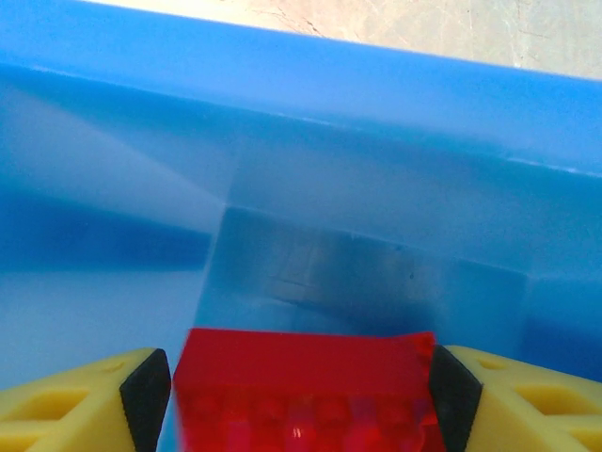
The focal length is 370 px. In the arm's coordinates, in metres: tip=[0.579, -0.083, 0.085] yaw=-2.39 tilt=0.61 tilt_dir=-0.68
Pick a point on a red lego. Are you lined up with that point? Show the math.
Red lego: pixel (305, 377)
Going straight down, the gripper lands at: (300, 361)
Error right in the image ≈ 0.001 m
Error up in the image ≈ -0.004 m
Image right, in the arm's axes = (cos(yaw), sin(yaw)) = (cos(-2.39), sin(-2.39)) = (-0.731, -0.683)
Image up, in the arm's axes = (-sin(yaw), cos(yaw)) = (0.683, -0.731)
Move = error right × image right + error up × image up = 0.001 × (-0.731, -0.683) + (-0.004) × (0.683, -0.731) = (-0.003, 0.002) m
Goal = tip + move = (0.579, -0.083) + (-0.003, 0.002) = (0.576, -0.081) m
Length of the move = √((-0.003)² + 0.002²) = 0.004 m
Lined up (within 0.02 m)? 0.004 < 0.02, so yes
